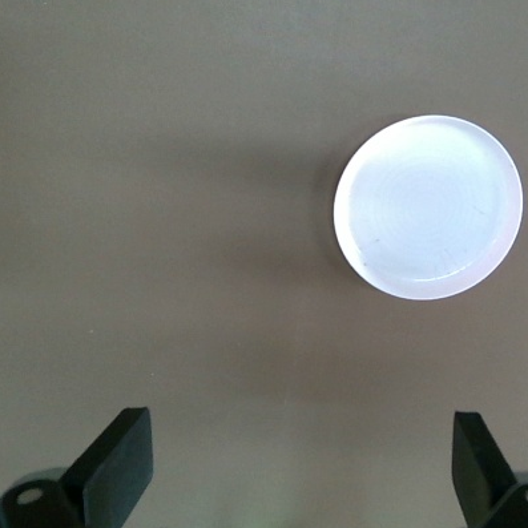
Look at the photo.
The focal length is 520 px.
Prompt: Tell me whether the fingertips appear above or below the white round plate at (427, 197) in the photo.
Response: below

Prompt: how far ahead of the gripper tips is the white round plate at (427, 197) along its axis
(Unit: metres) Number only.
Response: 0.351

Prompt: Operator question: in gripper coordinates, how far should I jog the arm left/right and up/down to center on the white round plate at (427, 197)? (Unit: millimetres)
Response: right by 99; up by 57

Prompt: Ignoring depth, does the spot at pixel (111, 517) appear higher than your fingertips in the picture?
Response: no

